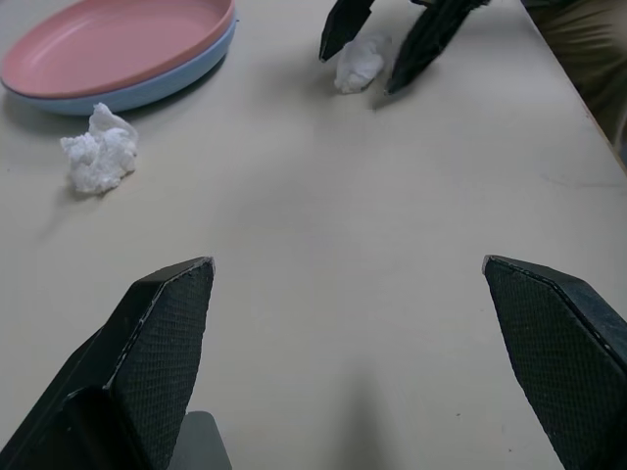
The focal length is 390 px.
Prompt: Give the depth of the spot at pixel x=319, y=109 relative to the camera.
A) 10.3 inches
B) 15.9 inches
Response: A)

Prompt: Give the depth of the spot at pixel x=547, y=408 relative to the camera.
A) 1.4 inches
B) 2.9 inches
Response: B)

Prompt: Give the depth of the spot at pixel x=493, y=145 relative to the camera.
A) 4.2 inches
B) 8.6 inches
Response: B)

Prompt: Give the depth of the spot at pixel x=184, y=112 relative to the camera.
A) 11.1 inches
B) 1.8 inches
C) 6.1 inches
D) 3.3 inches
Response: A)

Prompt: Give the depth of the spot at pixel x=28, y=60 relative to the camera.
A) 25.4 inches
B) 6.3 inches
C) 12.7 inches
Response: C)

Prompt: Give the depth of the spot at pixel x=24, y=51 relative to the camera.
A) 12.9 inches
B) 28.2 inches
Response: A)

